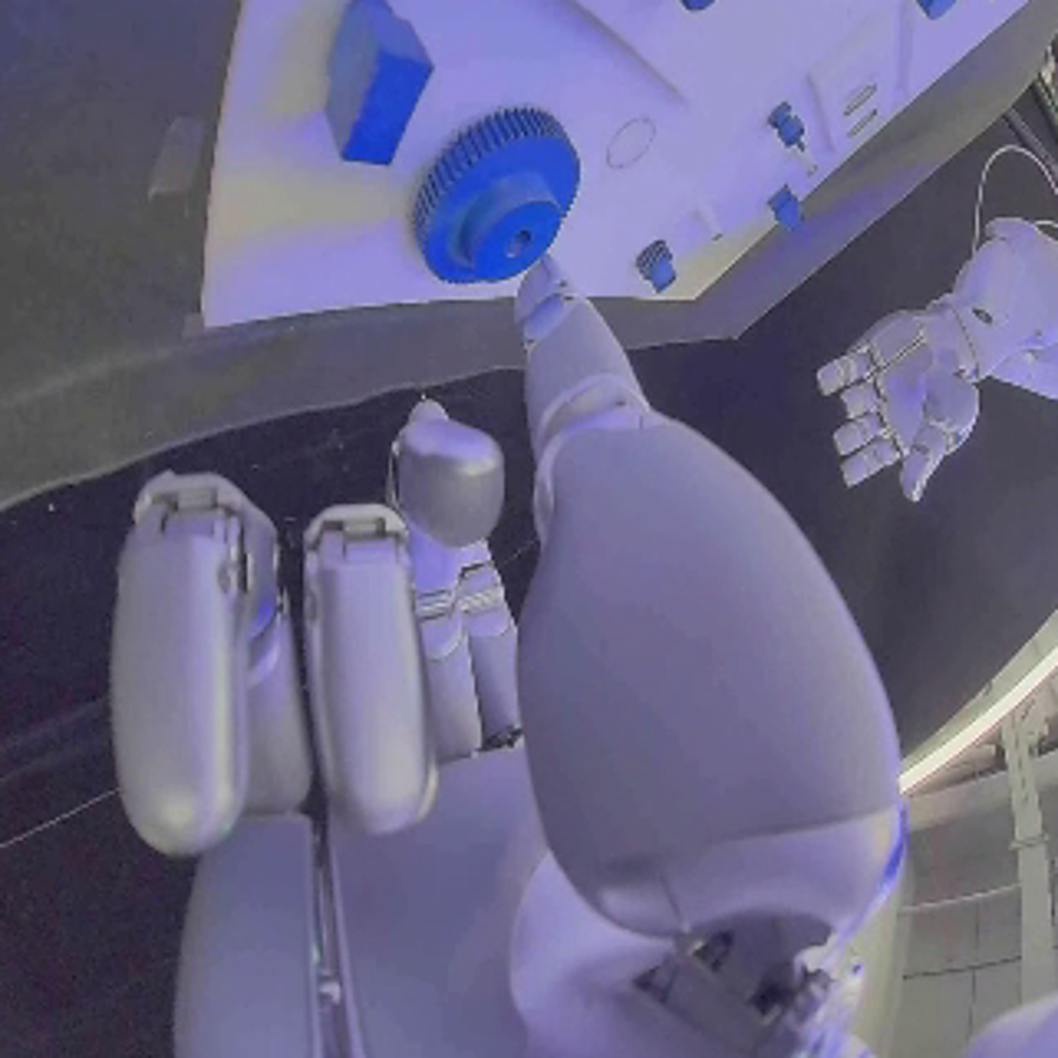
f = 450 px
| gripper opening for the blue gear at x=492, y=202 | 5.7 centimeters |
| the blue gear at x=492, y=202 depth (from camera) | 12.7 centimeters |
